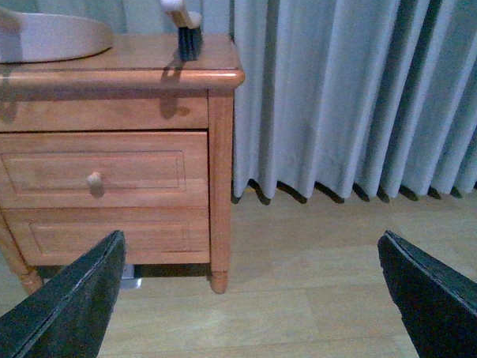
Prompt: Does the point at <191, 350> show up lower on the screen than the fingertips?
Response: yes

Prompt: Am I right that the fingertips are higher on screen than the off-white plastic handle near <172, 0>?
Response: no

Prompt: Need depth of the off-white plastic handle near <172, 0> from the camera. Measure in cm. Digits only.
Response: 42.1

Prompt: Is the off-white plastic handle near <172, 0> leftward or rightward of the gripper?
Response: left

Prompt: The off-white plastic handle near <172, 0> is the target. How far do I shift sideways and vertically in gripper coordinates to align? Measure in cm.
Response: 7.9 left and 5.9 up

